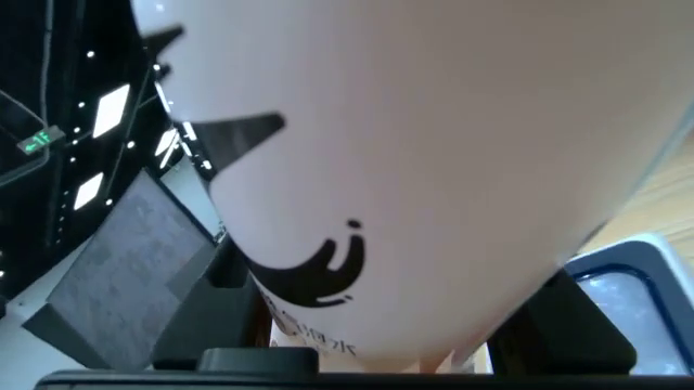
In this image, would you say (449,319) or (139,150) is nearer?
(449,319)

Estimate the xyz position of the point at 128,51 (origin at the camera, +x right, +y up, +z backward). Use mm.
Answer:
(-1746, 1134, -2794)

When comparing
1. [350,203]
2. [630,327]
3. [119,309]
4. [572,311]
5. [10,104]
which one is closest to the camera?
[350,203]

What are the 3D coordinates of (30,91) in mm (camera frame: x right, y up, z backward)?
(-2158, 695, -2384)

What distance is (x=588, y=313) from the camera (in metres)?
0.07

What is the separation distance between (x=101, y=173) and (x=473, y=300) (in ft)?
13.38

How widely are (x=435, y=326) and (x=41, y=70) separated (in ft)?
10.54

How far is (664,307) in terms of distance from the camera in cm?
13.8

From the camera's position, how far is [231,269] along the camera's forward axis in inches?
3.40

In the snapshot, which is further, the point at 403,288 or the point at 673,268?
the point at 673,268

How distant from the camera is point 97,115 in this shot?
291.0cm

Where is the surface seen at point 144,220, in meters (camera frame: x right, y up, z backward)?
(-0.392, -0.052, -0.680)

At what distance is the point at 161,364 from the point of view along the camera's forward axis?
0.07 metres

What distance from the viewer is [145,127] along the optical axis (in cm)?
345.3

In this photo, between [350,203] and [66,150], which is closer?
[350,203]

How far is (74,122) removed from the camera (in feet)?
9.13

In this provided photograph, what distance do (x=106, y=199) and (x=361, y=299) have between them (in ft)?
14.28

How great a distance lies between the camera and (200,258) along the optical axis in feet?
2.19

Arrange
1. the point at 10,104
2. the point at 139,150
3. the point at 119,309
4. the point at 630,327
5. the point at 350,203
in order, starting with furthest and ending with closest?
the point at 139,150, the point at 10,104, the point at 119,309, the point at 630,327, the point at 350,203

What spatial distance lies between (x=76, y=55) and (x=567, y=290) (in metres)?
3.26

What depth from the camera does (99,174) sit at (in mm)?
3360

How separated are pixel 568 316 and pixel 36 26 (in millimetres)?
3093

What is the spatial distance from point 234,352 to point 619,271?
0.17m
